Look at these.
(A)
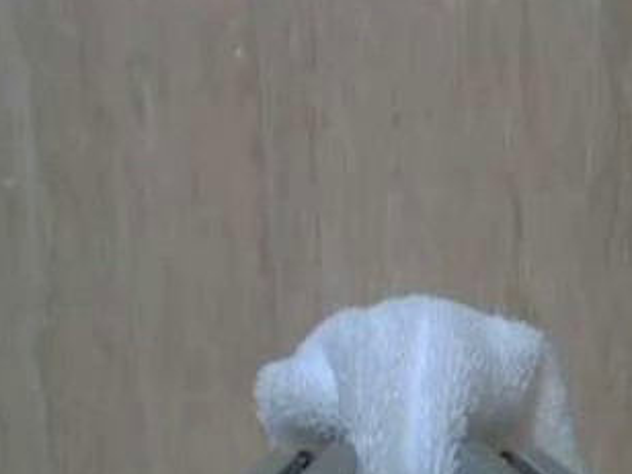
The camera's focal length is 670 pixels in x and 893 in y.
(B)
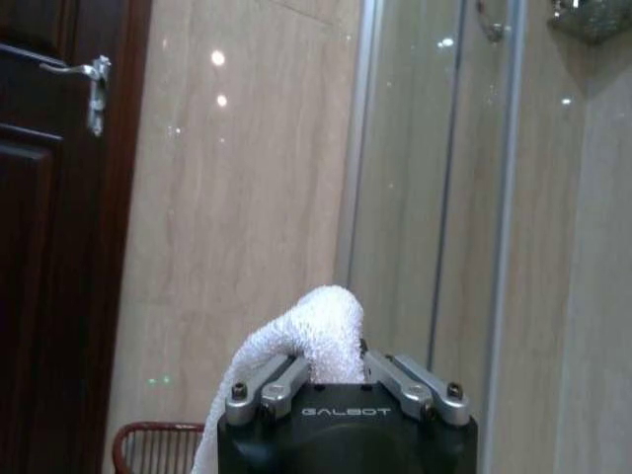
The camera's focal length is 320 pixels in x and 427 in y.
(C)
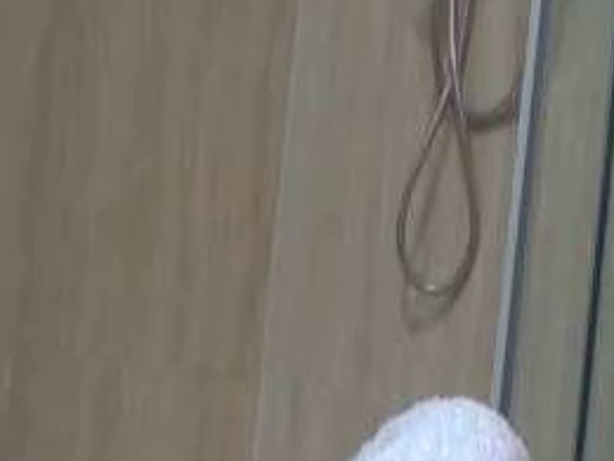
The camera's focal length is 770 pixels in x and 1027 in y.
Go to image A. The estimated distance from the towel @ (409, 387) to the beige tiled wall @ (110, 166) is 7in.
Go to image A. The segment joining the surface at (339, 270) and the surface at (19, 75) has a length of 6in.
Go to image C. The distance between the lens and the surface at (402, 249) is 48in.
